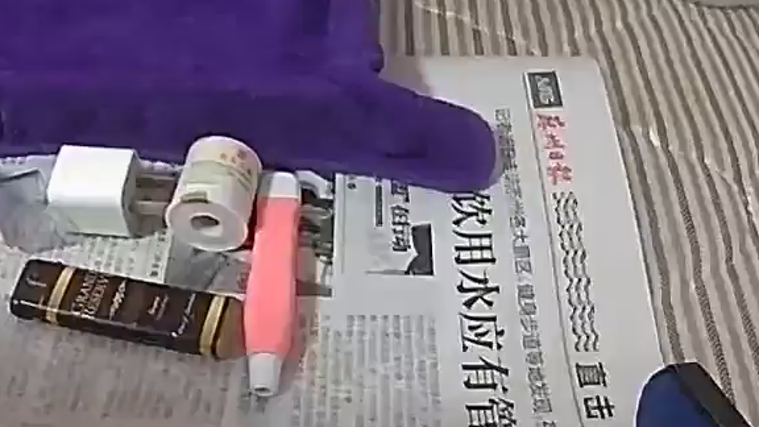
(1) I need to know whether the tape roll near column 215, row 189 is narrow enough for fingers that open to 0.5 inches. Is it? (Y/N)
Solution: N
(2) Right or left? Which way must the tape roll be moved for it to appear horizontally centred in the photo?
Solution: right
